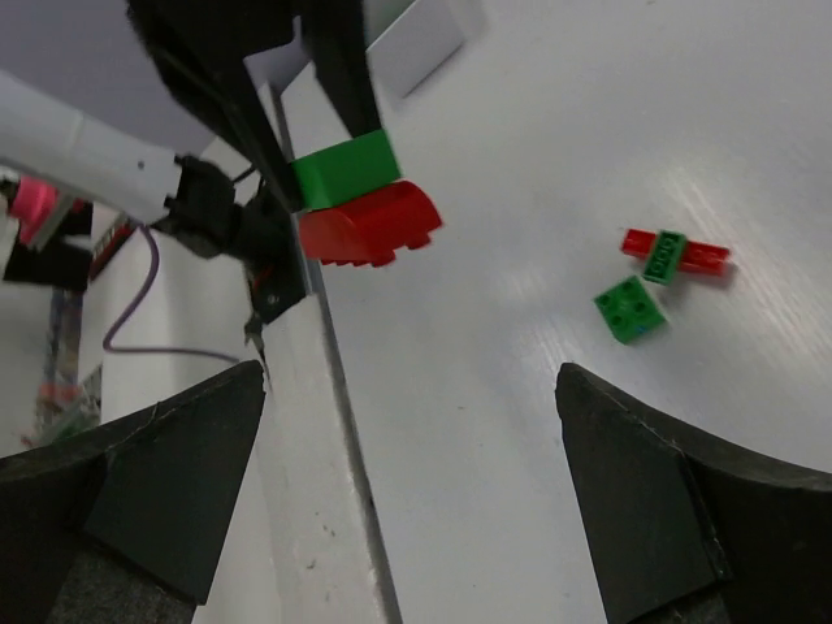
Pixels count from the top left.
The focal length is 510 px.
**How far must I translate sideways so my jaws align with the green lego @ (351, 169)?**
left 2 centimeters

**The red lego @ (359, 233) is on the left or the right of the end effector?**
left

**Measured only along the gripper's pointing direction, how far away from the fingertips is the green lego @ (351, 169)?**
7 centimeters

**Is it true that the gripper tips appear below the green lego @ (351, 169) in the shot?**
yes

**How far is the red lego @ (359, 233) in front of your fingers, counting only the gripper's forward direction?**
5 centimeters

